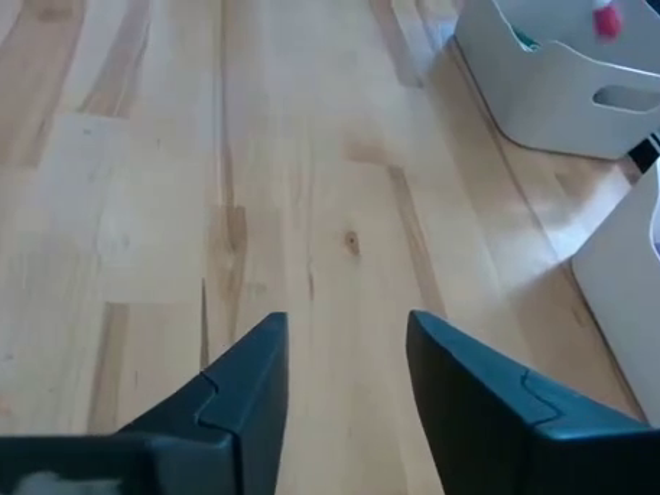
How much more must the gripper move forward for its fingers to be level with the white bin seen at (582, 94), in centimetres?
25.4
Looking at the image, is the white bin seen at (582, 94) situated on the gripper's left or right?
right
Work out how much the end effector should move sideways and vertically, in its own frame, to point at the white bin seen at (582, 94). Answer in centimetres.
right: 18.0 and up: 4.7
